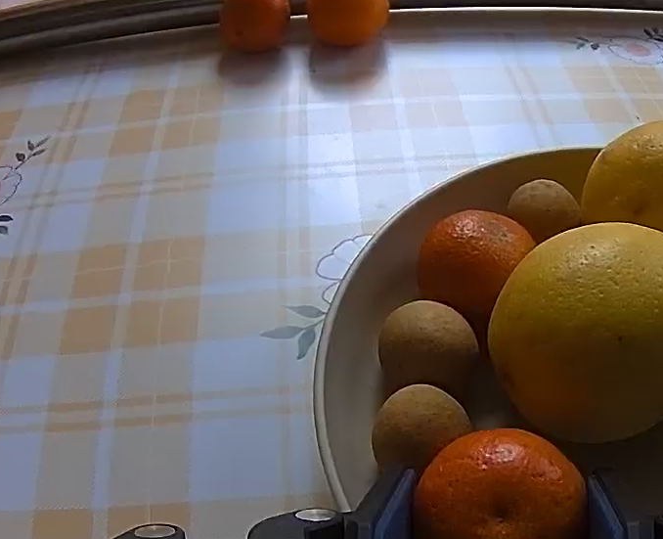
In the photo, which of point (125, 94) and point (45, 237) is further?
point (125, 94)

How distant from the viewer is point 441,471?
0.13 metres

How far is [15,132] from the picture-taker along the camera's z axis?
32.6 cm

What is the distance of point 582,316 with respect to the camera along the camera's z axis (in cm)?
15.8

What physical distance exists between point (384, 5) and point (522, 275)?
216mm

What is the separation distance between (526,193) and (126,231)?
0.15m

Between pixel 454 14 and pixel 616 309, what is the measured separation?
0.26 m

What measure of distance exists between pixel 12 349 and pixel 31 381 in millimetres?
18

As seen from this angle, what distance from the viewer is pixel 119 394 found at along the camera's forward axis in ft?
0.72

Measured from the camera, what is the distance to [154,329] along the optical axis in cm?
23.8

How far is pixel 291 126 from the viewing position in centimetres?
31.0

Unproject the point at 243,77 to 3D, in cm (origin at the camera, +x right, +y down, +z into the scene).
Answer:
(-4.4, -9.0, 34.0)

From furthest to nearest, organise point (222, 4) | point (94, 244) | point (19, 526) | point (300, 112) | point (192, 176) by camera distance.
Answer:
point (222, 4)
point (300, 112)
point (192, 176)
point (94, 244)
point (19, 526)

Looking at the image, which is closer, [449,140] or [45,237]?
[45,237]

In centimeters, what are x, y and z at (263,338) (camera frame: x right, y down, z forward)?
(-2.2, 2.2, 23.1)

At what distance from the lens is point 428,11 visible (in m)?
0.38

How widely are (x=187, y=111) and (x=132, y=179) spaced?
0.159 ft

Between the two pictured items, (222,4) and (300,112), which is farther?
(222,4)

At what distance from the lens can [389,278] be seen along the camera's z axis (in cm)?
21.6

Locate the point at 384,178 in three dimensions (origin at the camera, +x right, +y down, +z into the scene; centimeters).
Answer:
(2.0, -3.5, 28.2)

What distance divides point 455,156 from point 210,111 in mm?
113

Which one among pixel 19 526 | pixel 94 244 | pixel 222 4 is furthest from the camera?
pixel 222 4

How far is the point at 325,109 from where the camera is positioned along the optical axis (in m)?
0.32
